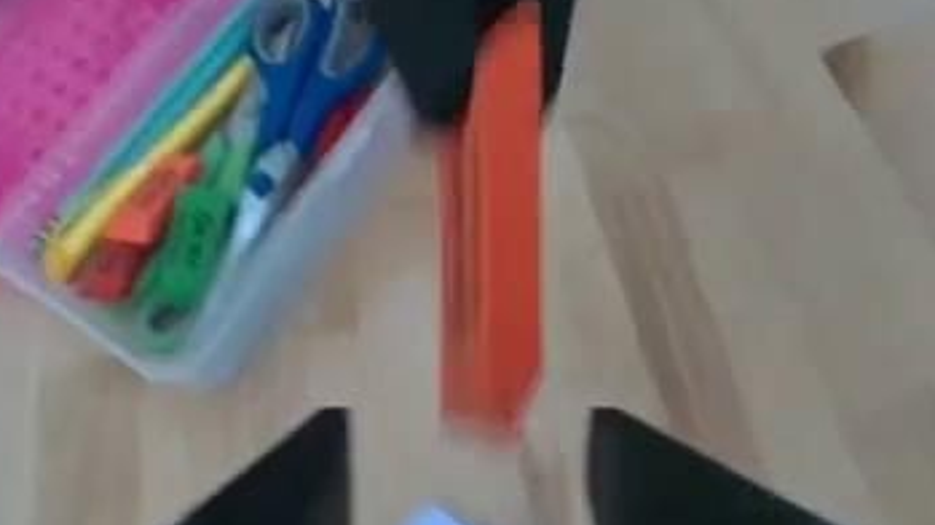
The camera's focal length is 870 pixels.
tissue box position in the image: no tissue box in this image
